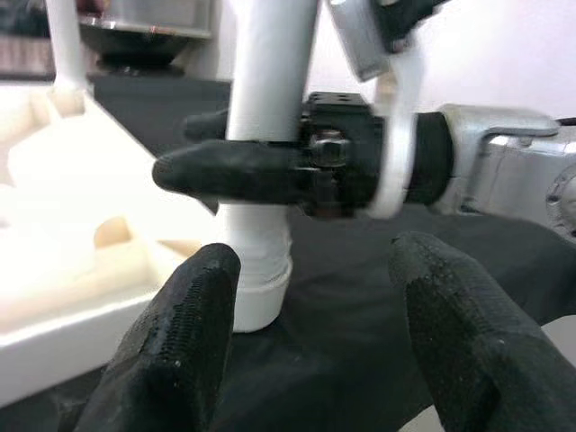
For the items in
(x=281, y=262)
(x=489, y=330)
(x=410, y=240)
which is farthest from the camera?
(x=281, y=262)

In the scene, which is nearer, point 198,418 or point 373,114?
point 198,418

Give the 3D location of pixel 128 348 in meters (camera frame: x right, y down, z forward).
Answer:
(-0.028, 0.023, 0.061)

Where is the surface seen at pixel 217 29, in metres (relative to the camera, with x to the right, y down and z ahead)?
(-0.194, -0.464, 0.918)

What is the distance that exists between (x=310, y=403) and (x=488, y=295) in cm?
16.5

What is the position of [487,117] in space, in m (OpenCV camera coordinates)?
(0.090, -0.044, 0.169)

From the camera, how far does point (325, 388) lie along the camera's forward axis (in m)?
0.205

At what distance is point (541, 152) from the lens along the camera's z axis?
164mm

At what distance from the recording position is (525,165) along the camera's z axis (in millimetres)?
168

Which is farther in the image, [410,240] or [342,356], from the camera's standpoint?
[342,356]

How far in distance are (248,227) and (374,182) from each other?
0.069 m

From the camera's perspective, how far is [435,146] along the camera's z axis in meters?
0.170

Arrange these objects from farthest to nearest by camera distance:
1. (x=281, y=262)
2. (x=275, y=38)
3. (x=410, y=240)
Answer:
(x=281, y=262), (x=275, y=38), (x=410, y=240)

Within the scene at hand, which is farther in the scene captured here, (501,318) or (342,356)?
(342,356)

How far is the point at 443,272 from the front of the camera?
0.241ft

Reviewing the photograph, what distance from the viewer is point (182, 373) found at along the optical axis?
0.060 meters

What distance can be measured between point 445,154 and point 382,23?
0.066 metres

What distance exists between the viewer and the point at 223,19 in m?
0.914

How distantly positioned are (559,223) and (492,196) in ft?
0.102

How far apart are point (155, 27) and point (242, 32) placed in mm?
846

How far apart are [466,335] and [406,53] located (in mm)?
122

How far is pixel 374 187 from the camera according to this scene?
0.163 m

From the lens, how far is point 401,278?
87mm
